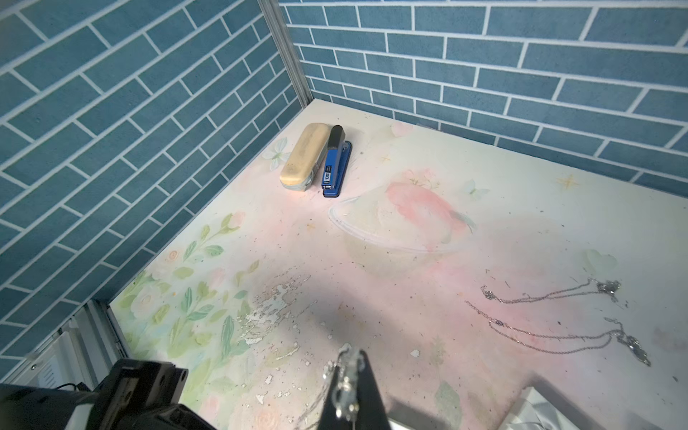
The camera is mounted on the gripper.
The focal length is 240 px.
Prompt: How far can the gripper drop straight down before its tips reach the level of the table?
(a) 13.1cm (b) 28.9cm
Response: b

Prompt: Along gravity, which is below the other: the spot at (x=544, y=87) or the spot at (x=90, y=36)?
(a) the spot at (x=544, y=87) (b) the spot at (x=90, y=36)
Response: a

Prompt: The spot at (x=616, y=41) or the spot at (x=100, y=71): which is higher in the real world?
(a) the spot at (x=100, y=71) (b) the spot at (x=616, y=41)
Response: a

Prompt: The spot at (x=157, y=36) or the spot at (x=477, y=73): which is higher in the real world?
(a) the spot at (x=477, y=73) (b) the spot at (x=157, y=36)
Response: b

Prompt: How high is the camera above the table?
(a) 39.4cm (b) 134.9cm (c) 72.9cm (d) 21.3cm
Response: a

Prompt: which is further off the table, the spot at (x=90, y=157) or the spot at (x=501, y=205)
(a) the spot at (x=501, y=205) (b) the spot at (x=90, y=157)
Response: b

